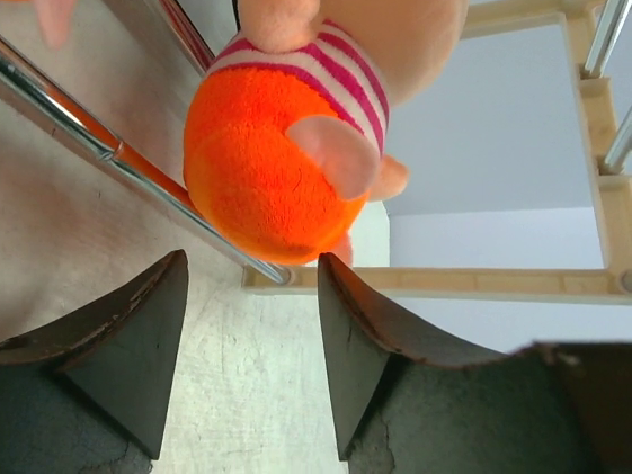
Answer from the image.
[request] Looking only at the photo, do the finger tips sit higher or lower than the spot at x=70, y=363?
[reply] The finger tips are higher in the photo.
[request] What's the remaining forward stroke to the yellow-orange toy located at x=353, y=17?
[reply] 2.6 in in the pointing direction.
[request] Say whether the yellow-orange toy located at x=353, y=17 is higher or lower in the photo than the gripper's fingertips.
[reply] In the photo, the yellow-orange toy located at x=353, y=17 appears higher than the gripper's fingertips.
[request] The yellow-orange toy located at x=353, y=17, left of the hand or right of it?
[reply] The yellow-orange toy located at x=353, y=17? right.
